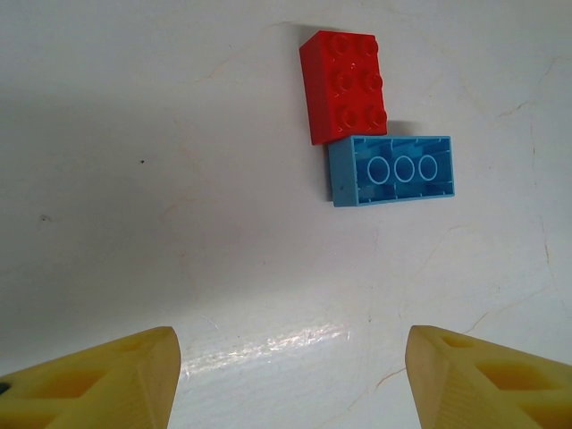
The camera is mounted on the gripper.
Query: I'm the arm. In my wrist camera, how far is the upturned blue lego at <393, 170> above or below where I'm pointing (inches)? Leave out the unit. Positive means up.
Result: +0.7
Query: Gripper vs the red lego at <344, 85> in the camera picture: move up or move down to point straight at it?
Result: up
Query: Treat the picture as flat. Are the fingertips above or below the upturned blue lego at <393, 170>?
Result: Below.
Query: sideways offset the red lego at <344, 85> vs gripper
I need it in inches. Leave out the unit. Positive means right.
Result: +0.9
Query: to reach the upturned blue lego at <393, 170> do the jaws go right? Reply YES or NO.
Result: YES.
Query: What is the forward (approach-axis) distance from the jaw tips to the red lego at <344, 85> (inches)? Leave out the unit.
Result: 3.8
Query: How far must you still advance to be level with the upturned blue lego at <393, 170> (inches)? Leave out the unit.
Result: 3.5
